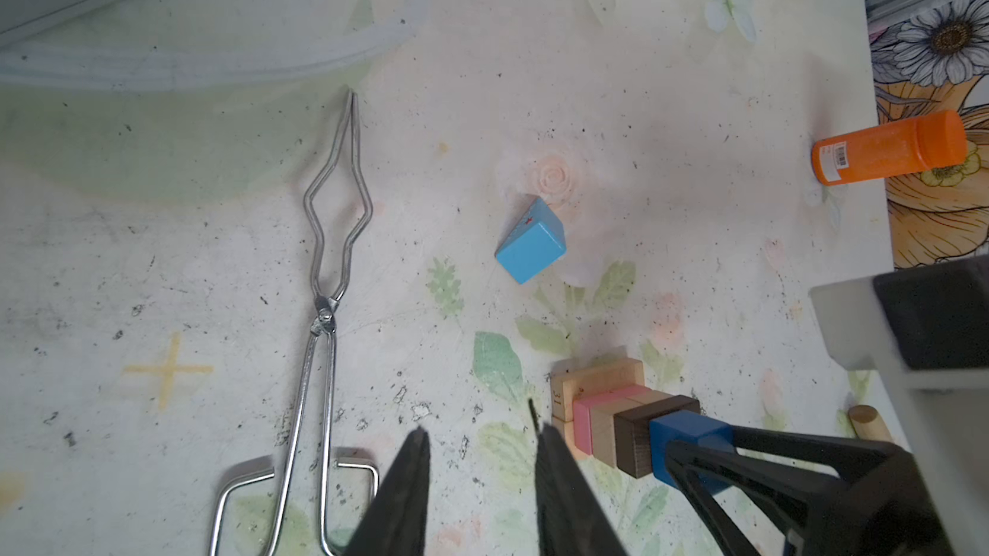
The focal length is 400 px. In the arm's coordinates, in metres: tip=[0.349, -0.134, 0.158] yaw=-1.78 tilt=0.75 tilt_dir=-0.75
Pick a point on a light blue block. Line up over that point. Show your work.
Light blue block: at (532, 245)
Where the gripper would land: (367, 362)
Offset right in the picture: about 0.098 m
Offset up in the picture: about 0.064 m
Picture right, in the arm's axes = (cos(yaw), sin(yaw)) = (cos(-1.78), sin(-1.78)) = (-0.208, -0.978)
Picture up, in the arm's axes = (-sin(yaw), cos(yaw)) = (0.978, -0.208)
Move = offset right * picture right + offset up * picture up = 0.098 * (-0.208, -0.978) + 0.064 * (0.978, -0.208) = (0.042, -0.109) m
Goal = tip + move = (0.349, -0.134) + (0.042, -0.109) = (0.391, -0.243) m
Distance to move = sqrt(0.042^2 + (-0.109)^2) = 0.117 m
Lined up already (within 0.02 m)? 0.117 >= 0.02, so no
